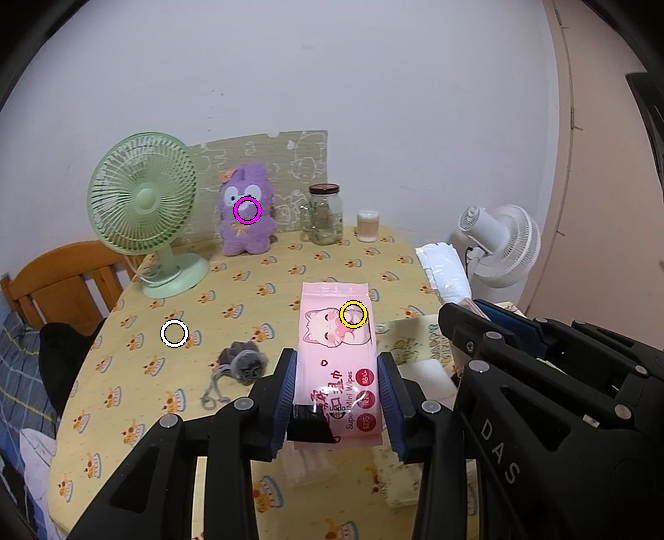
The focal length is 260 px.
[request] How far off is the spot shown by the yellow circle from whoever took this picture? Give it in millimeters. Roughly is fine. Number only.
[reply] 134
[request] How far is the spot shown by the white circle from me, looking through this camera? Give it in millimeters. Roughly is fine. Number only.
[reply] 357
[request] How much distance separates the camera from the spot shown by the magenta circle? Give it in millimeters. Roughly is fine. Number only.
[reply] 535
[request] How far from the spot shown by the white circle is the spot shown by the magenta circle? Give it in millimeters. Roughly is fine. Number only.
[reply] 314
